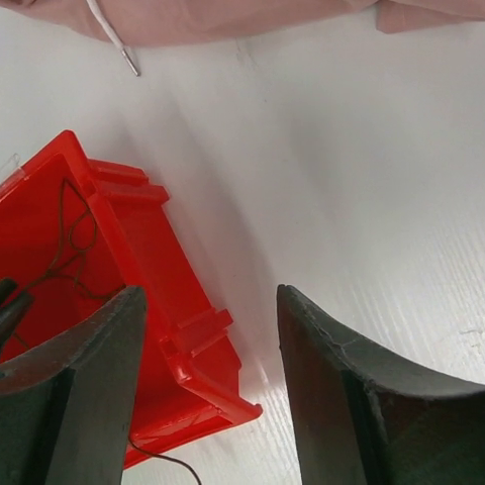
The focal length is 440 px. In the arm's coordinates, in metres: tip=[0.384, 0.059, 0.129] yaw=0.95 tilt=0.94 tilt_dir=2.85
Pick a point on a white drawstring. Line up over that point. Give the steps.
White drawstring: pixel (118, 44)
Going straight down, the gripper lands at: (292, 268)
Offset right in the image ≈ -0.111 m
Offset up in the image ≈ 0.145 m
Image right, in the arm's axes = (cos(yaw), sin(yaw)) = (cos(0.95), sin(0.95)) = (0.582, 0.813)
Image up, in the arm's axes = (-sin(yaw), cos(yaw)) = (-0.813, 0.582)
Move = offset right × image right + offset up × image up = -0.111 × (0.582, 0.813) + 0.145 × (-0.813, 0.582) = (-0.182, -0.006) m
Goal = tip + move = (0.384, 0.059) + (-0.182, -0.006) = (0.202, 0.053) m
Distance to move = √((-0.182)² + (-0.006)²) = 0.182 m
Lined up before the move (within 0.02 m)? 0.182 ≥ 0.02, so no
